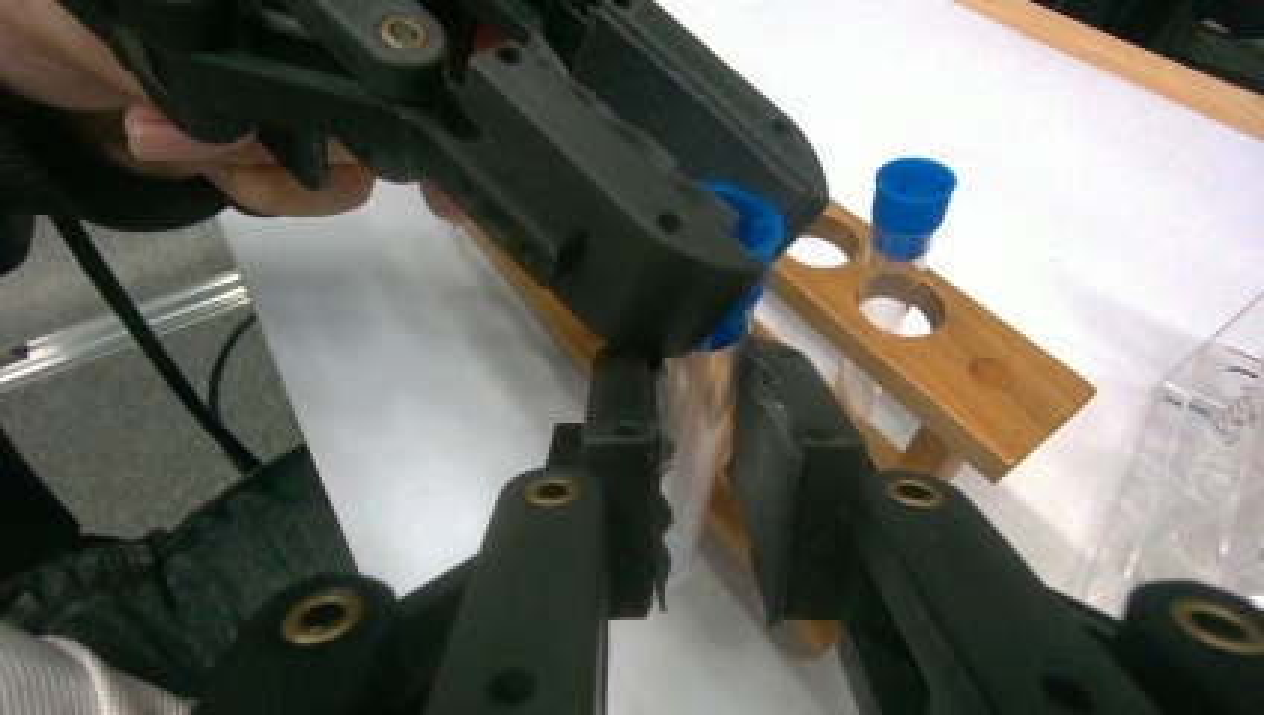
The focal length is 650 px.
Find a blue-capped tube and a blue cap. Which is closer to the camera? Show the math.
Blue-capped tube: pixel (699, 451), depth ≈ 9.5 cm
Blue cap: pixel (913, 180), depth ≈ 14.4 cm
Depths: 9.5 < 14.4
Closer to the camera: blue-capped tube
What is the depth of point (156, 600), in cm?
26.8
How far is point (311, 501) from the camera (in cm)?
29.3
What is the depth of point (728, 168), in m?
0.091
